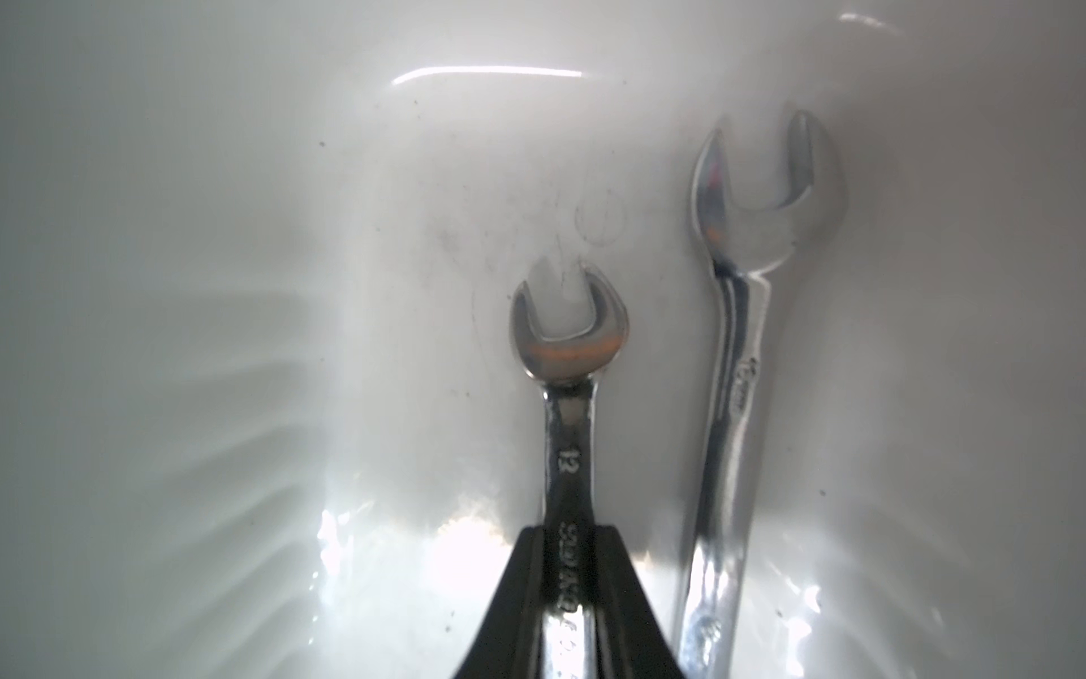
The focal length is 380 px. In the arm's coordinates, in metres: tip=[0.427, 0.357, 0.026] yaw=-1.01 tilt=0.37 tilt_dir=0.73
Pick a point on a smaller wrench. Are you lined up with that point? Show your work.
Smaller wrench: at (568, 464)
Going straight down, the gripper lands at: (551, 536)
Error right in the picture ≈ 0.005 m
Error up in the picture ≈ 0.025 m
Picture right, in the arm's axes = (cos(yaw), sin(yaw)) = (cos(-1.01), sin(-1.01)) = (0.532, -0.847)
Picture up, in the arm's axes = (-sin(yaw), cos(yaw)) = (0.847, 0.532)
Move = error right · picture right + error up · picture up = 0.005 · (0.532, -0.847) + 0.025 · (0.847, 0.532) = (0.024, 0.009) m
Target = tip + move = (0.427, 0.357) + (0.024, 0.009) = (0.451, 0.366) m
Distance to move = √(0.024² + 0.009²) = 0.026 m
Lined up (within 0.02 m)? 0.026 ≥ 0.02, so no
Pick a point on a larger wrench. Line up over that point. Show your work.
Larger wrench: at (734, 381)
Going straight down, the gripper lands at: (551, 536)
Error right in the picture ≈ 0.044 m
Error up in the picture ≈ 0.041 m
Picture right, in the arm's axes = (cos(yaw), sin(yaw)) = (cos(-1.01), sin(-1.01)) = (0.532, -0.847)
Picture up, in the arm's axes = (-sin(yaw), cos(yaw)) = (0.847, 0.532)
Move = error right · picture right + error up · picture up = 0.044 · (0.532, -0.847) + 0.041 · (0.847, 0.532) = (0.058, -0.015) m
Target = tip + move = (0.427, 0.357) + (0.058, -0.015) = (0.485, 0.342) m
Distance to move = √(0.058² + (-0.015)²) = 0.060 m
Lined up already (within 0.02 m)? 0.060 ≥ 0.02, so no
